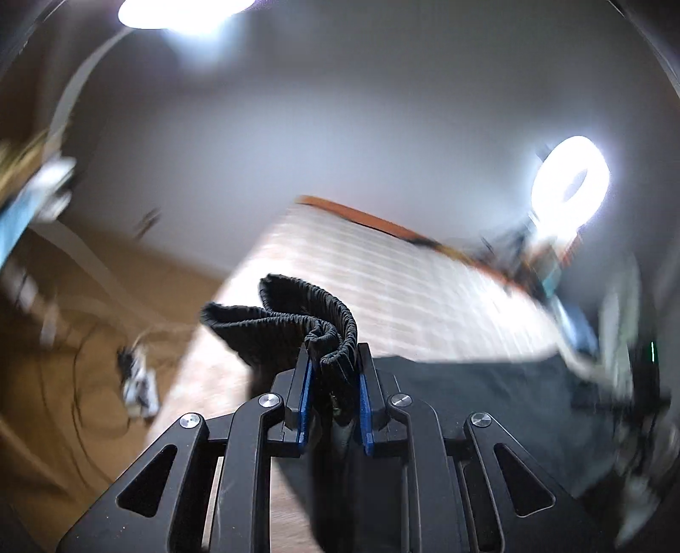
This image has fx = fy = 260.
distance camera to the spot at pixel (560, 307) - 55 cm
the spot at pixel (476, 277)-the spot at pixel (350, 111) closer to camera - the spot at pixel (350, 111)
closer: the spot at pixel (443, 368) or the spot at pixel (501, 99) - the spot at pixel (443, 368)
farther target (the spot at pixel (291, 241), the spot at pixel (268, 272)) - the spot at pixel (291, 241)
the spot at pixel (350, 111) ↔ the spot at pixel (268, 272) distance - 37 cm
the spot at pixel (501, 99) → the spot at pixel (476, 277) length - 42 cm
